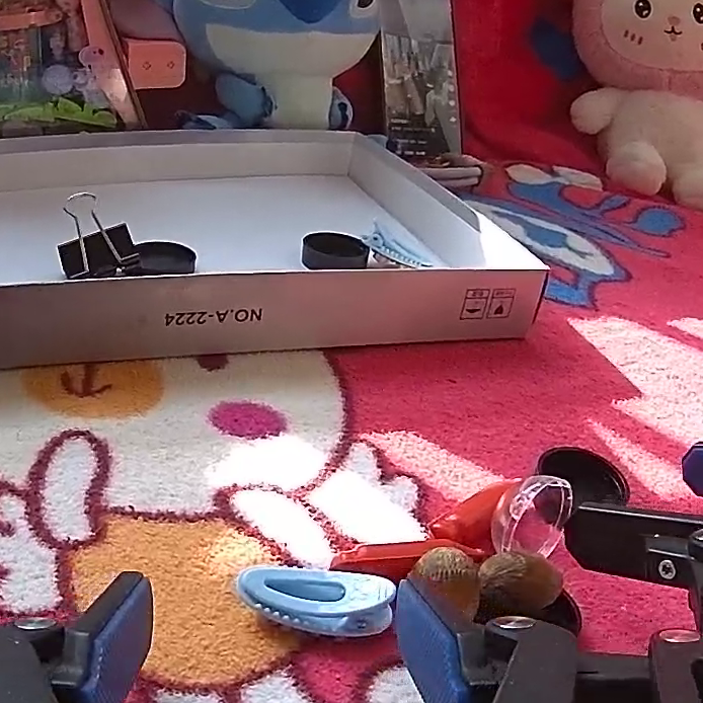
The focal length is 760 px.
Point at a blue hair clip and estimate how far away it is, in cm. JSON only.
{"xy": [311, 601], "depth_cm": 18.3}
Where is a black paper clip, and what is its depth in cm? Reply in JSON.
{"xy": [102, 253], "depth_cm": 33.1}
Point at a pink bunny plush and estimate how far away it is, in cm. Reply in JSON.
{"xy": [659, 29], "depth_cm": 54.3}
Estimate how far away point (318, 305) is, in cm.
29.4
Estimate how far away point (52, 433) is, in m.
0.244
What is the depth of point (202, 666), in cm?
17.4
